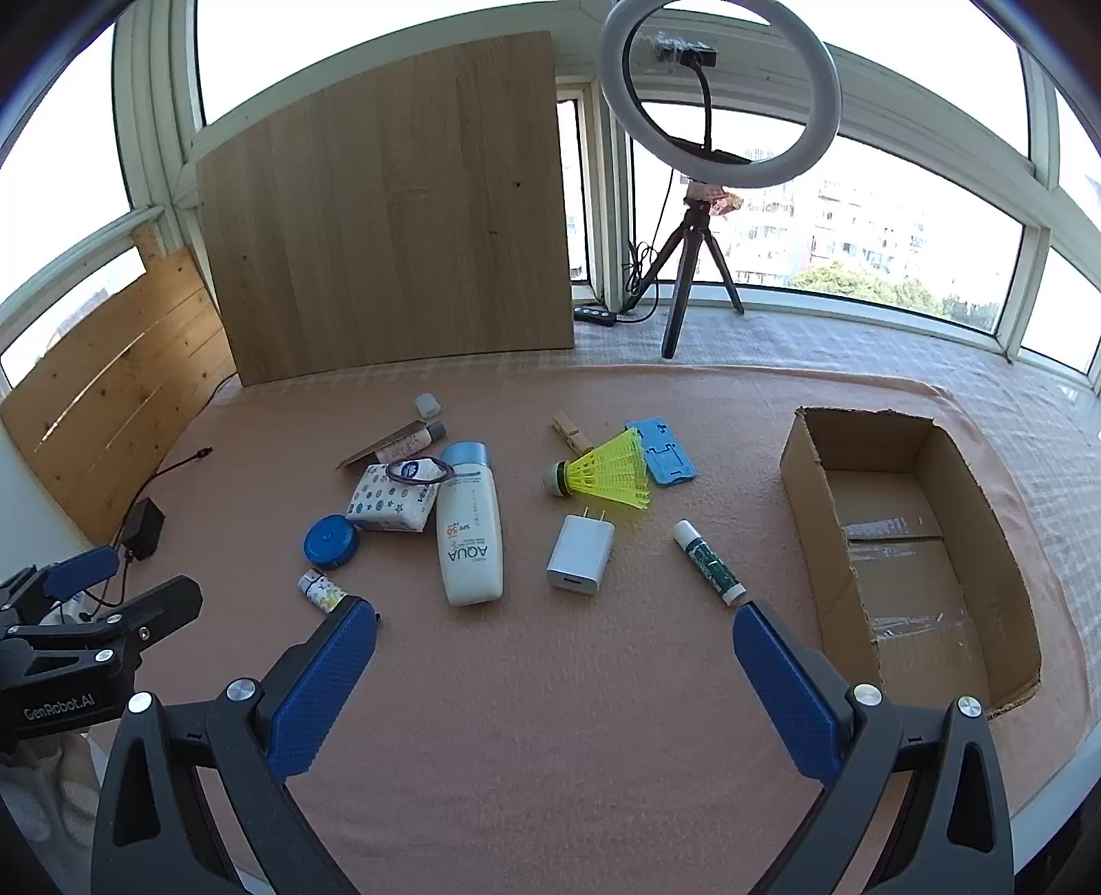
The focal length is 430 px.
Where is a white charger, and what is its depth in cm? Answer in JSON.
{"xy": [582, 555], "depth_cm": 27.0}
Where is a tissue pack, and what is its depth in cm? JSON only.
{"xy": [391, 507], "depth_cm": 29.5}
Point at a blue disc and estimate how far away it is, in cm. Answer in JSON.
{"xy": [331, 542], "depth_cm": 30.5}
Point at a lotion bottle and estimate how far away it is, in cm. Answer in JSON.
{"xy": [470, 531], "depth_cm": 28.7}
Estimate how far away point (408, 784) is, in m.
0.190
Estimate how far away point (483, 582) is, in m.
0.266
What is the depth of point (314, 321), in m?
0.490
